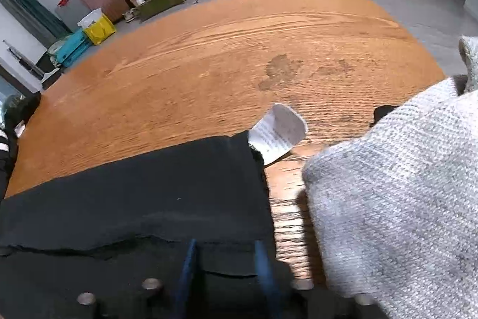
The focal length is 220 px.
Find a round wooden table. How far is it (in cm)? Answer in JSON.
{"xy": [220, 54], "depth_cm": 21.8}
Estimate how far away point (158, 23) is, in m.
0.34
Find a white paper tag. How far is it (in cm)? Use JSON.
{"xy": [277, 133], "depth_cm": 14.8}
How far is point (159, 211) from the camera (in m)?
0.15
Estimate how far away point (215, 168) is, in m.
0.16
